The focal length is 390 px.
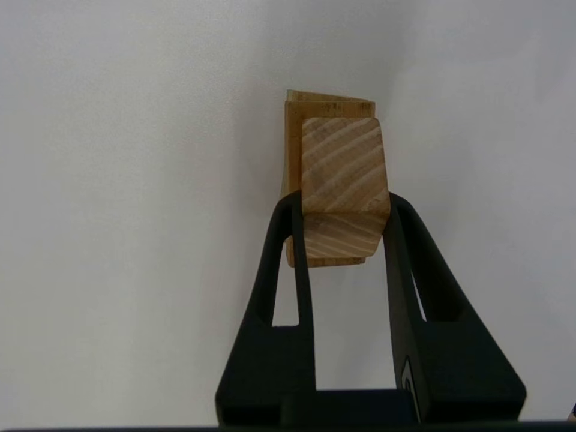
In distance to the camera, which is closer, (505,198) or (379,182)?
(379,182)

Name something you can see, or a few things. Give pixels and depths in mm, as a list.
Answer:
- triangular building block (345, 179): 116 mm

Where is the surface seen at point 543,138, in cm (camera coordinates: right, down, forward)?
(12.3, -3.7, 17.7)

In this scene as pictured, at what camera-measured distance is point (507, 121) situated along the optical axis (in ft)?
0.570

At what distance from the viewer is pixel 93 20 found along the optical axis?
0.155 m

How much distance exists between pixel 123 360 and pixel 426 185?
0.581 feet

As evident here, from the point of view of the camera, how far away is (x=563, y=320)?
212 millimetres

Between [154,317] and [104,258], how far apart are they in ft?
0.124

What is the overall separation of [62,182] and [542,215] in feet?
0.754

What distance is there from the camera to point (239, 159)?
0.572ft

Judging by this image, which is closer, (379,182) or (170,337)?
(379,182)

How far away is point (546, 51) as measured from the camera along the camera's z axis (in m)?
0.164

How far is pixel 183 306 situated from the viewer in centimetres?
19.7

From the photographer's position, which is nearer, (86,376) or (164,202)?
(164,202)

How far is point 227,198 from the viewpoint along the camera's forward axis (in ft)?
0.590

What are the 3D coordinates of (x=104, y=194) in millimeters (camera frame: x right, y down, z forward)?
(-80, -9, 177)

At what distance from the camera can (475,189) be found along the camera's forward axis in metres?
0.184
